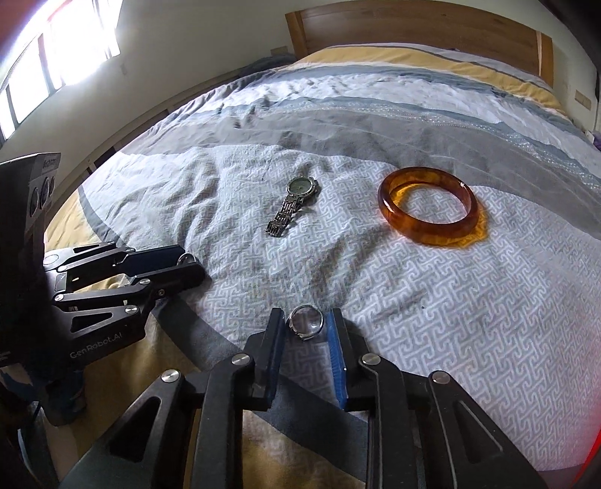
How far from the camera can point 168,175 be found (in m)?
0.273

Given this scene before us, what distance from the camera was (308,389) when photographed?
9.2 centimetres

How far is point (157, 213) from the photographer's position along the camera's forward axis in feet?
0.680

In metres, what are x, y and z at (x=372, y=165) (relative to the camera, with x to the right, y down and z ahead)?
(0.057, -0.078, 0.182)

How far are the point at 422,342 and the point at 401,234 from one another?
6.7 centimetres

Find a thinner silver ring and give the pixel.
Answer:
(306, 321)

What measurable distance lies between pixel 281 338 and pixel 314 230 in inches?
3.06

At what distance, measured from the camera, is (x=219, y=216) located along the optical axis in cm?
17.8

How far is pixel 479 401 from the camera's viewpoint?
0.064 metres

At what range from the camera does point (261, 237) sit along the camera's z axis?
155 millimetres

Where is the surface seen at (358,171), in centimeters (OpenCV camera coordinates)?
(4.4, -7.1, 18.1)

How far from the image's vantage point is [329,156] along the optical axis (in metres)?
0.204

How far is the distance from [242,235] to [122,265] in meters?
0.097

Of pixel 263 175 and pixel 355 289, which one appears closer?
pixel 355 289

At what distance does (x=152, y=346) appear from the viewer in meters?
0.113

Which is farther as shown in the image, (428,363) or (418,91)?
(418,91)

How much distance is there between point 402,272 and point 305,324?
0.059 metres

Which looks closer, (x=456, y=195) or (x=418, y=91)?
(x=456, y=195)
